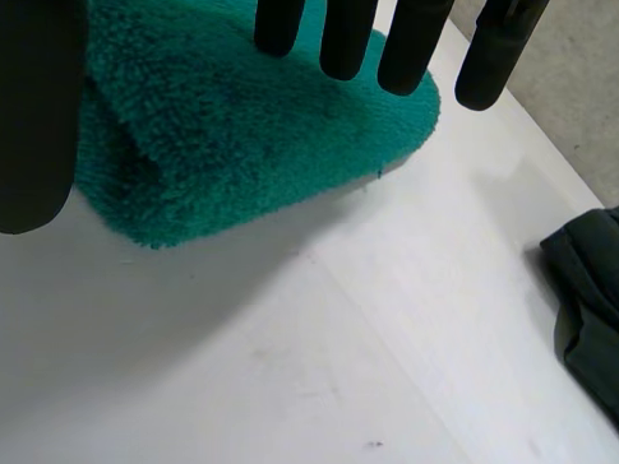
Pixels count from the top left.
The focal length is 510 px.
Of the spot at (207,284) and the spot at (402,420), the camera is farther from the spot at (402,420).
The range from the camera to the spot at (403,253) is 224 mm.
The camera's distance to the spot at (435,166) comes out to 301 mm.
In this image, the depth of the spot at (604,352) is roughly 268 mm.
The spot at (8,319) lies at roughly 100 mm from the camera.
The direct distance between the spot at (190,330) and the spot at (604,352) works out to 230 mm.
